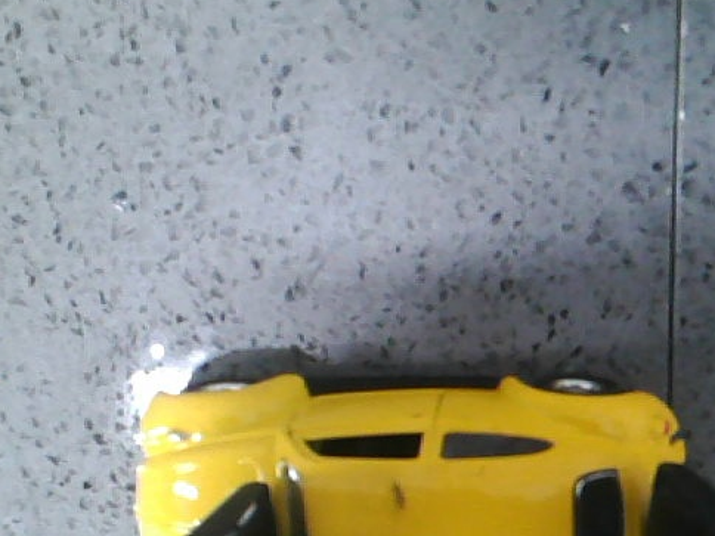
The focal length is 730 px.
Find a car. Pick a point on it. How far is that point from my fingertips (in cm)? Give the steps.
Where the fingertips would meet: pixel (475, 529), depth: about 11.7 cm
Car: pixel (463, 516), depth: about 11.0 cm
Forward = object depth - fingertip depth = 11.0 - 11.7 = -0.7 cm
Right of the fingertips: about -0.2 cm
Down from the fingertips: about -0.4 cm
Distance = sqrt(forward^2 + right^2 + down^2) = sqrt((-0.7)^2 + (-0.2)^2 + (-0.4)^2) = 0.8 cm
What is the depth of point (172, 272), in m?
0.15
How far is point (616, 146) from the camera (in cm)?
14.1
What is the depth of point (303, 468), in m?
0.11
